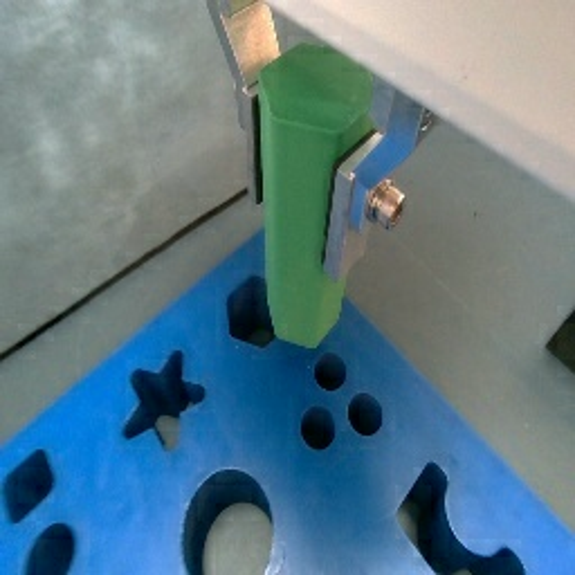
From where this photo was taken, how far away is pixel [405, 477], in millimeters? Number only. 174
How far off is pixel [275, 380] from whoever took this picture, in millimeters? Number only. 201
I'd like the distance from the camera to pixel [367, 344]. Use millimeters. Number only. 210
